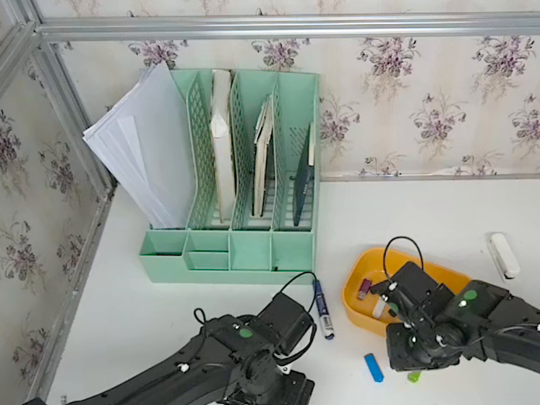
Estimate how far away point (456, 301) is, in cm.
61.9
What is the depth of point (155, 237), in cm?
103.7
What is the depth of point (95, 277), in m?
1.059
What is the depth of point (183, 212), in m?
1.079
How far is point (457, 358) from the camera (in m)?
0.764
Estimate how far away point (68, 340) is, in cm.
97.5
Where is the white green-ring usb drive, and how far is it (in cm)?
(340, 392), 90.7 cm
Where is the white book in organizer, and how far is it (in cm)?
(225, 202), 107.5 cm
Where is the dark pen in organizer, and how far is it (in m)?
(296, 213), 1.122 m
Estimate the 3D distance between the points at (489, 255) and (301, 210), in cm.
40.3
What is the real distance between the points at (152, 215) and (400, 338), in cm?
55.5
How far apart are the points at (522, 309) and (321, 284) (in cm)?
52.5
